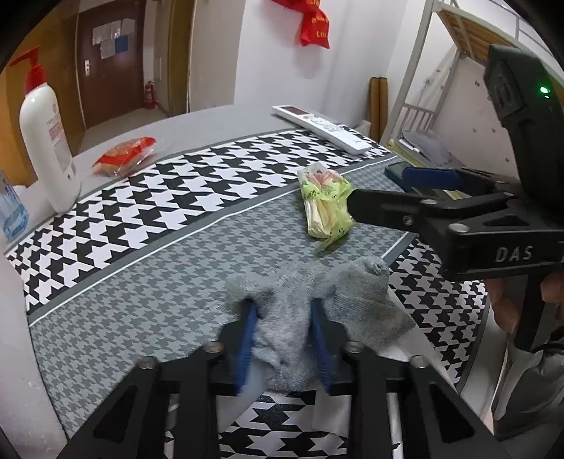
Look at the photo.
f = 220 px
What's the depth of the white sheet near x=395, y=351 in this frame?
11.5 cm
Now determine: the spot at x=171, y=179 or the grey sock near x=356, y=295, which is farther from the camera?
the spot at x=171, y=179
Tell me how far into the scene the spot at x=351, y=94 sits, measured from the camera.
160.5 cm
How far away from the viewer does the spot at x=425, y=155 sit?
113.2 cm
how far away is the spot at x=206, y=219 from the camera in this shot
17.7 cm
